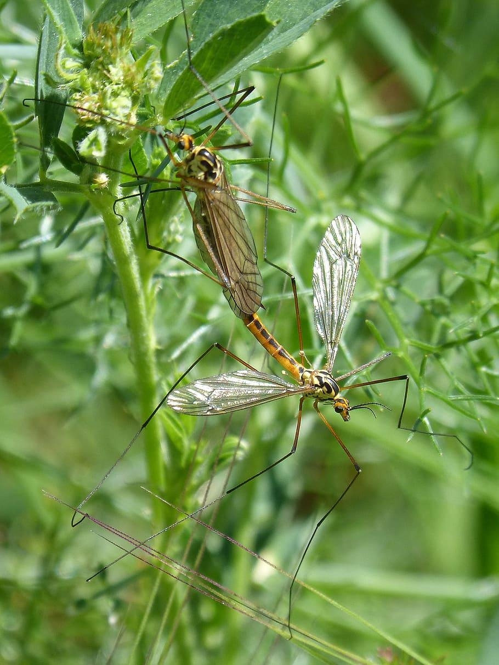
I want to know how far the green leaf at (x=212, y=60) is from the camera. approx. 9.5 cm
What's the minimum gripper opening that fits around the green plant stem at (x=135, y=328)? approx. 0.2 cm
